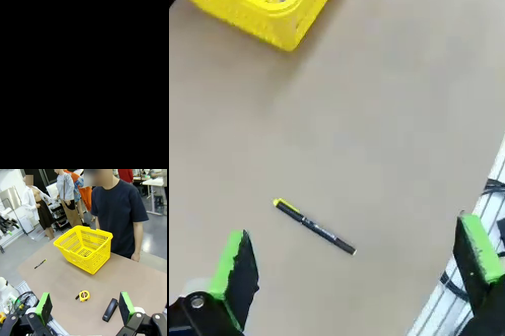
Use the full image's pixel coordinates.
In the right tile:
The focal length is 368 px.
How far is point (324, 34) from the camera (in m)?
0.572
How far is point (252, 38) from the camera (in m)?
0.572
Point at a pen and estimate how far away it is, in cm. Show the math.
Location: (313, 226)
Endpoints: (274, 200), (354, 253)
Size in the image = √((354 - 274)² + (253 - 200)²) = 96 px
Real size ≈ 13.4 cm
Depth = focal length · real size / size in the image = 368 · 13.4 / 96 = 51.4 cm
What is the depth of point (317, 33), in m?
0.573
